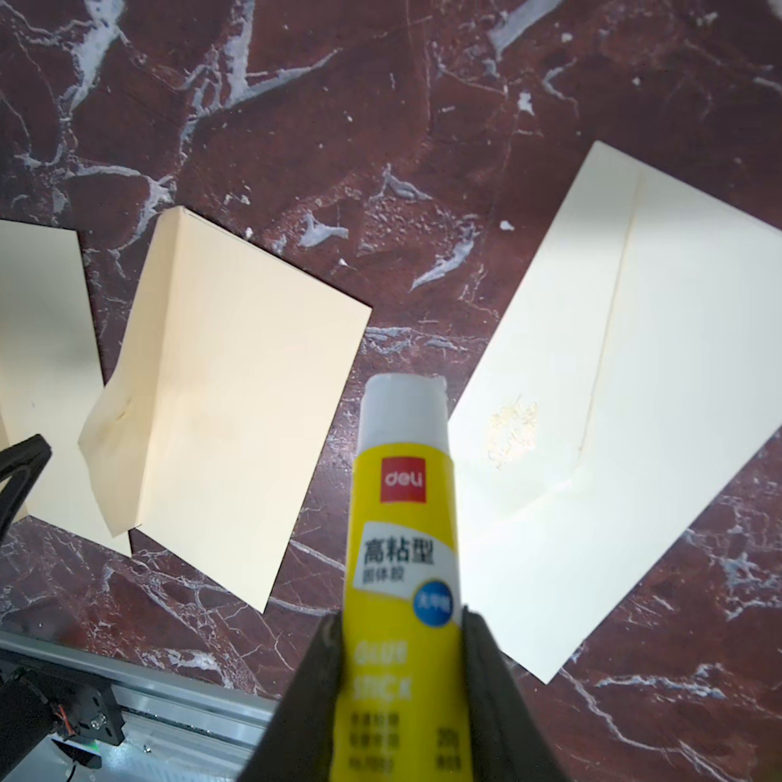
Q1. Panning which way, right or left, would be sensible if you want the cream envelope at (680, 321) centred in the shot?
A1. right

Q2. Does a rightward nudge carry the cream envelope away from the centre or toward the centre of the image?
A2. away from the centre

